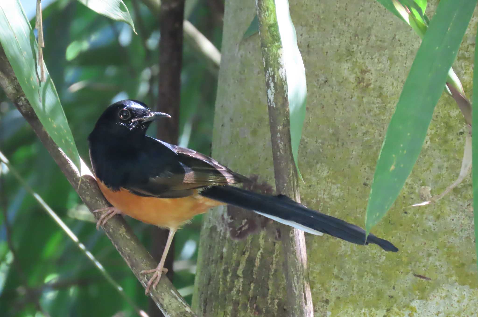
Tell me the distance between the camera and the black and orange bird at column 183, row 184.
Answer: ~0.488 metres.
